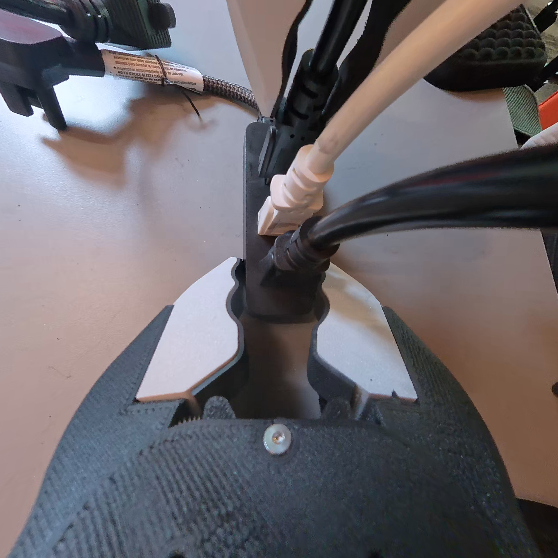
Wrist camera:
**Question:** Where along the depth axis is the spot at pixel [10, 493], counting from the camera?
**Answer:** Around 102 millimetres.

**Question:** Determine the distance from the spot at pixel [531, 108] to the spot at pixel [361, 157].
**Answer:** Around 380 millimetres.

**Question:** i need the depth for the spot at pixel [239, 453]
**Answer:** Around 48 millimetres.

